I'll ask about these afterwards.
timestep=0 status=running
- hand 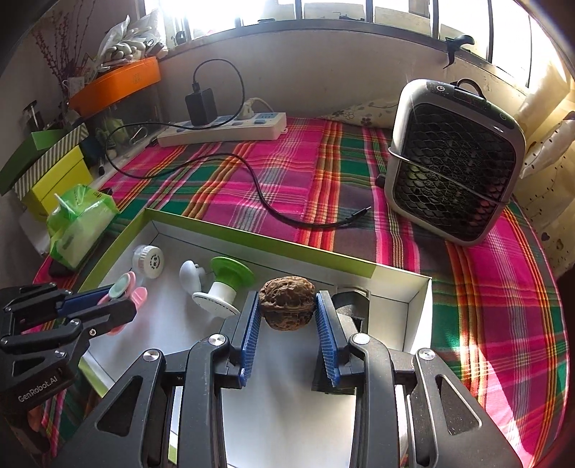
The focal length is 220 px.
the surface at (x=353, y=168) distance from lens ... 10 inches
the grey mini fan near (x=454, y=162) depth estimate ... 5 inches
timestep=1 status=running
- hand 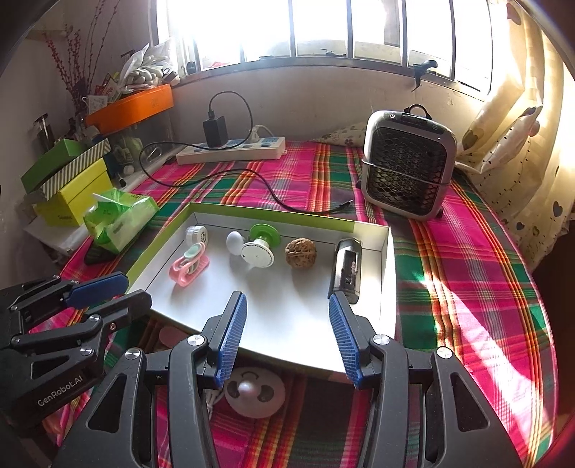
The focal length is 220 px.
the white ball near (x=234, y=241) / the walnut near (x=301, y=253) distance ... 3 inches
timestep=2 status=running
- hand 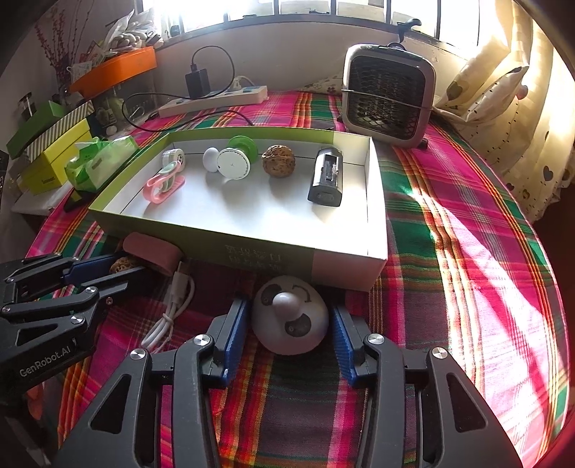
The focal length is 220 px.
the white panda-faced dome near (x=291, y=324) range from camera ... 4 inches
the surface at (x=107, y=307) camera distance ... 4 inches
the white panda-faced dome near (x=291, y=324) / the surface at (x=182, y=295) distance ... 3 inches
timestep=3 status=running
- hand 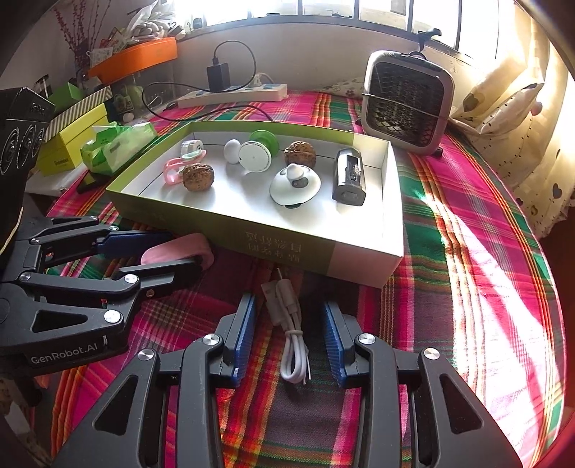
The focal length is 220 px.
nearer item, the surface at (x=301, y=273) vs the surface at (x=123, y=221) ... the surface at (x=301, y=273)
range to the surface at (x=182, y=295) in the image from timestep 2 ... 5 inches
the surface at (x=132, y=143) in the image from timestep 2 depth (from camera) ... 9 inches
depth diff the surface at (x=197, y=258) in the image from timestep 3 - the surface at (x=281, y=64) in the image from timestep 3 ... -12 inches
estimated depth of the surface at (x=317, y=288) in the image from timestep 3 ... 5 inches
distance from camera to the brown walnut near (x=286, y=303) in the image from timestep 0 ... 4 inches
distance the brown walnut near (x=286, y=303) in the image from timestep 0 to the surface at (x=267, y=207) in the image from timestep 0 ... 5 inches
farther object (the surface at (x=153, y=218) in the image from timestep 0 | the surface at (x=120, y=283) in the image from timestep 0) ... the surface at (x=153, y=218) in the image from timestep 0
